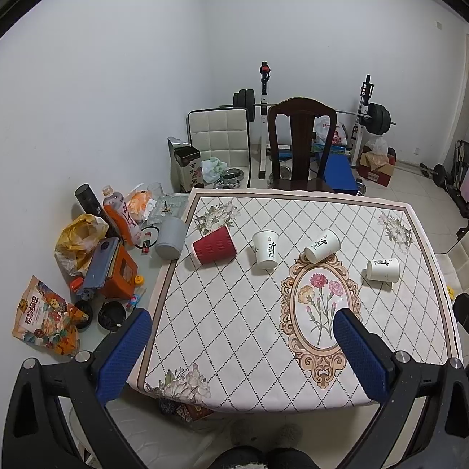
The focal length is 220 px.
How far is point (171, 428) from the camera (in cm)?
51.1
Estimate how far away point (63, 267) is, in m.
0.498
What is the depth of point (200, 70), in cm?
133.9
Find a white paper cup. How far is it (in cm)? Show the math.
Location: (264, 240)
Edges: (265, 230), (267, 269)
Size in the image = sqrt((267 - 265)^2 + (269 - 230)^2) = 39 px
True size: about 10.6 cm
Depth = focal length * true size / size in the image = 220 * 10.6 / 39 = 59.8 cm
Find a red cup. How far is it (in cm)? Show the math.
Location: (216, 246)
Edges: (193, 254), (232, 239)
Size in the image = sqrt((232 - 193)^2 + (254 - 239)^2) = 42 px
True size: about 11.1 cm
Depth = focal length * true size / size in the image = 220 * 11.1 / 42 = 58.1 cm
